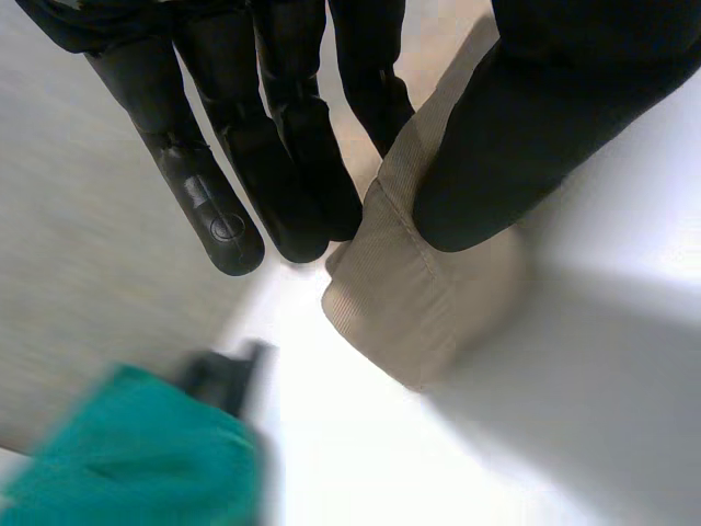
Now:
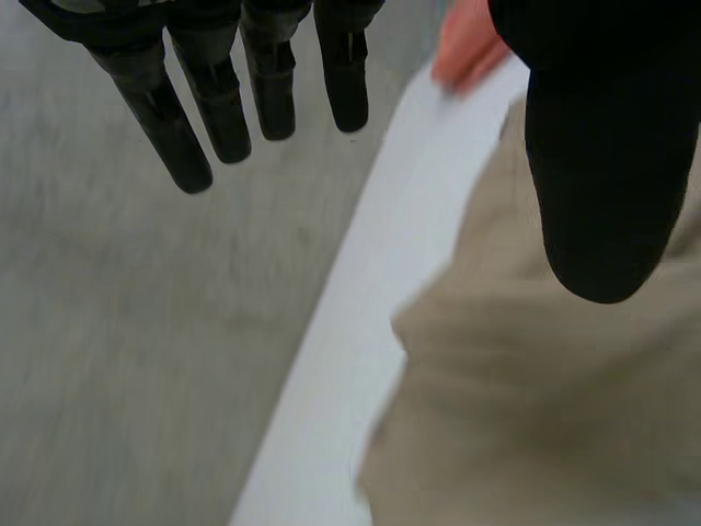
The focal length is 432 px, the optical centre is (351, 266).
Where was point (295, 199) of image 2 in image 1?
out of view
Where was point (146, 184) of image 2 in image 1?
out of view
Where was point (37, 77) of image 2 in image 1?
out of view
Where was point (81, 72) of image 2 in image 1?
out of view
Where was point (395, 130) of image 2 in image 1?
out of view
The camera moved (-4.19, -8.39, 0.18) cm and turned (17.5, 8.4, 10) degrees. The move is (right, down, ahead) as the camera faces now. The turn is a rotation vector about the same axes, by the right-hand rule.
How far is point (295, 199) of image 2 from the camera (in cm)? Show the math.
In image 1: out of view, so can't triangulate
Depth ~ 75.0 cm
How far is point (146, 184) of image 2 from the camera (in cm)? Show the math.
In image 1: out of view, so can't triangulate
Depth ~ 63.2 cm
